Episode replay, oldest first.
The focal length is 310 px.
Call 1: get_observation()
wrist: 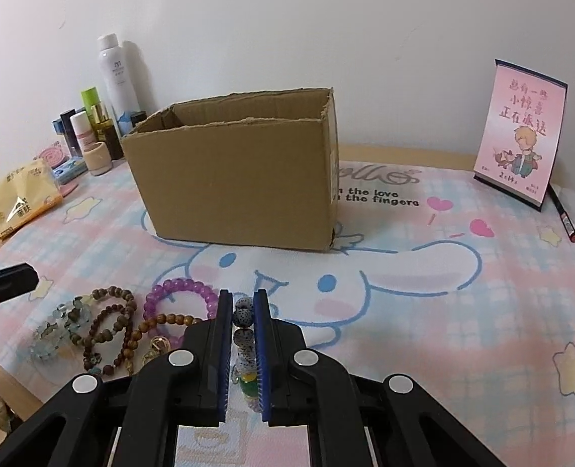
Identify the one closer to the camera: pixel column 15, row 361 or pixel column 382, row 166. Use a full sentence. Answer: Comparing pixel column 15, row 361 with pixel column 382, row 166, the nearer to the camera is pixel column 15, row 361.
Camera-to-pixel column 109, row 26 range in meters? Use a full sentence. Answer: The camera sees pixel column 109, row 26 at a depth of 0.417 meters.
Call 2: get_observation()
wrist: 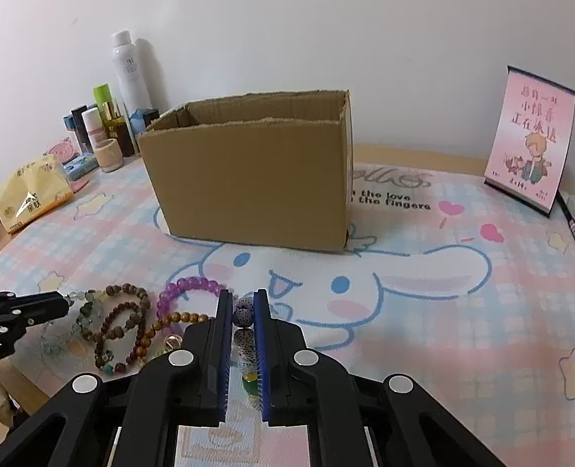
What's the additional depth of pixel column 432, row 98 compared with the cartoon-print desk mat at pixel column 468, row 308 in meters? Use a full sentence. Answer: How much farther pixel column 432, row 98 is than the cartoon-print desk mat at pixel column 468, row 308 from the camera: 0.190 meters.
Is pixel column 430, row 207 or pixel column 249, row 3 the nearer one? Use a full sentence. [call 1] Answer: Looking at pixel column 430, row 207 and pixel column 249, row 3, the camera sits closer to pixel column 430, row 207.
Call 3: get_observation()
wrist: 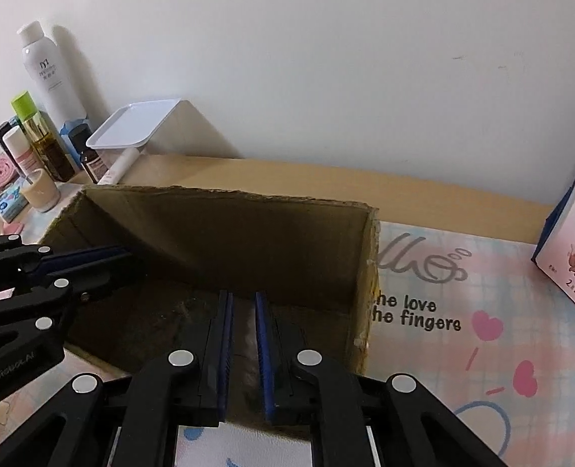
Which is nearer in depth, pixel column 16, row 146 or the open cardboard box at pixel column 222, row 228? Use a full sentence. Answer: Between pixel column 16, row 146 and the open cardboard box at pixel column 222, row 228, the one closer to the camera is the open cardboard box at pixel column 222, row 228.
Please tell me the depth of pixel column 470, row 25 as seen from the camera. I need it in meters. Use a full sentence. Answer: The picture puts pixel column 470, row 25 at a depth of 0.189 meters.
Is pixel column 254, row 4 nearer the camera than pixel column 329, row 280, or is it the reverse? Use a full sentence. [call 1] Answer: Of pixel column 254, row 4 and pixel column 329, row 280, the one in front from the camera's view is pixel column 329, row 280.
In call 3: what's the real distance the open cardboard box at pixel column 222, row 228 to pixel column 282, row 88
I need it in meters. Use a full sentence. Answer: The distance from the open cardboard box at pixel column 222, row 228 to pixel column 282, row 88 is 0.197 meters.
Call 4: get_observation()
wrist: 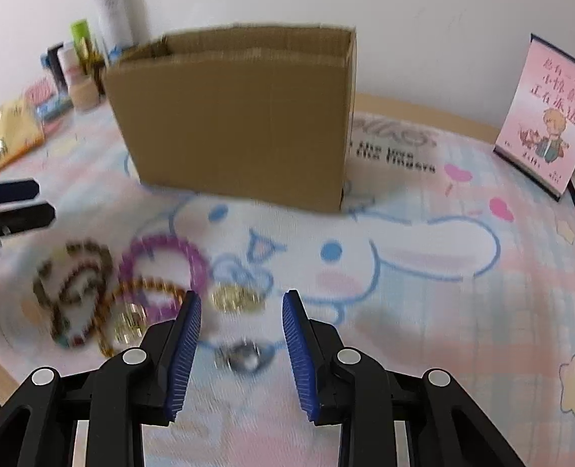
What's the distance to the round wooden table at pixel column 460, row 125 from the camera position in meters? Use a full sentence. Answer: The scene depth at the round wooden table at pixel column 460, row 125 is 0.352 meters.
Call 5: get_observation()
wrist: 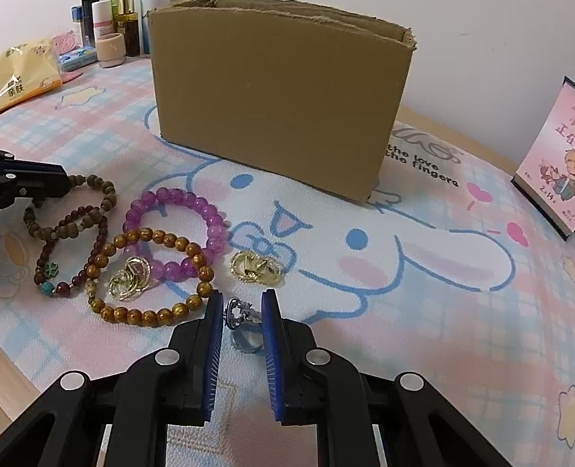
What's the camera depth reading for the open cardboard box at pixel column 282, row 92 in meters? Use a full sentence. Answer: The open cardboard box at pixel column 282, row 92 has a depth from the camera of 0.175 meters.
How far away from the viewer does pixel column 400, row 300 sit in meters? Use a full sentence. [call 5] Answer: Pixel column 400, row 300 is at a depth of 0.172 meters.
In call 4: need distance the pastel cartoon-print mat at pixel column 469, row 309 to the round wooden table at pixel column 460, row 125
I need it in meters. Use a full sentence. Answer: The distance of the pastel cartoon-print mat at pixel column 469, row 309 from the round wooden table at pixel column 460, row 125 is about 0.282 meters.
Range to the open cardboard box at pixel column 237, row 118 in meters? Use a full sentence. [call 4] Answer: In camera coordinates, the open cardboard box at pixel column 237, row 118 has a depth of 0.181 meters.
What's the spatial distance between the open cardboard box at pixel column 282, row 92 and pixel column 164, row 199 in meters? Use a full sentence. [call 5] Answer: From the open cardboard box at pixel column 282, row 92 to pixel column 164, row 199 it is 0.102 meters.
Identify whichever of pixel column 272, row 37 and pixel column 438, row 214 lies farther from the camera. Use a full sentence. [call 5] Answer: Of pixel column 272, row 37 and pixel column 438, row 214, the more remote from the camera is pixel column 438, row 214.
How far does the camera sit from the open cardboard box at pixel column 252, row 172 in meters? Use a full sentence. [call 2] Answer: The z-distance from the camera to the open cardboard box at pixel column 252, row 172 is 0.230 meters.
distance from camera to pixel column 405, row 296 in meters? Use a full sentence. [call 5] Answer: Relative to the camera, pixel column 405, row 296 sits at a depth of 0.174 meters.
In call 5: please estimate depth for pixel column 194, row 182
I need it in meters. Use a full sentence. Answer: Pixel column 194, row 182 has a depth from the camera of 0.210 meters.
